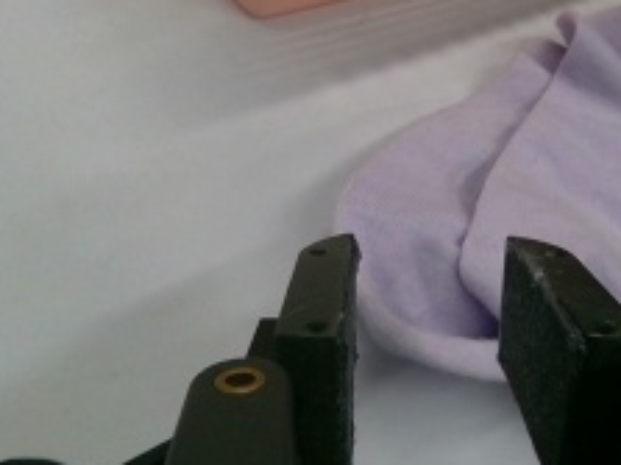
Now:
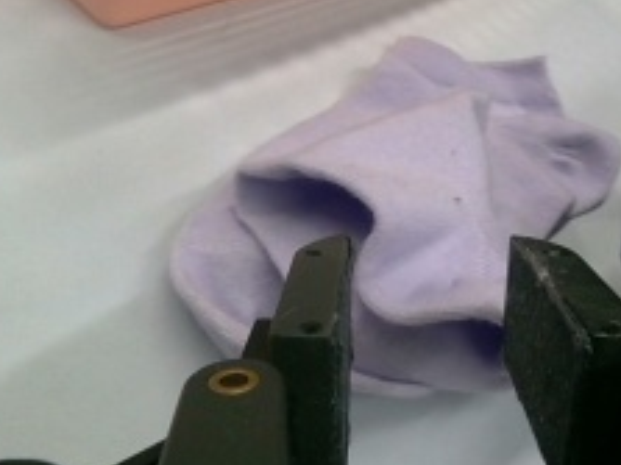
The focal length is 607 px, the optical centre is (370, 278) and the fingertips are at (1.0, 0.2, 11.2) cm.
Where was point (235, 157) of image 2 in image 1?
[368, 144]
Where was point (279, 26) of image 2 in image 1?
[412, 23]
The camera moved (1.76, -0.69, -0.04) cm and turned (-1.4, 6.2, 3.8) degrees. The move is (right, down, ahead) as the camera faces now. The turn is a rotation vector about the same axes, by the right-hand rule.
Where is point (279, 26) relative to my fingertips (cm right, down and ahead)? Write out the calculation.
Same point in image 1: (412, 23)
Lens distortion: small
With the camera's turn undone = (412, 23) rotated by (1.4, -6.2, -3.8) degrees = (329, 5)
Shift in x = 329 - 279 = 50 px
Pixels from centre = 329 - 370 = -41 px
Depth = (focal length * move right - pixels from centre * move ahead) / shift = (607 * 1.76 - (-41) * (-0.04)) / 50 = (1068.32 - 1.64) / 50 = 1066.68 / 50 = 21.3 cm
Right of the camera = (x - centre x) * depth / focal length = (279 - 370) * 21.3 / 607 = -3.2 cm
Down from the camera = (y - centre y) * depth / focal length = (26 - 278) * 21.3 / 607 = -8.8 cm
From the fingertips = (right, down, depth) - fingertips = (-3.2, -8.8, 21.3) - (1.0, 0.2, 11.2) = (-4.2, -9.0, 10.1) cm
Between the fingers? no
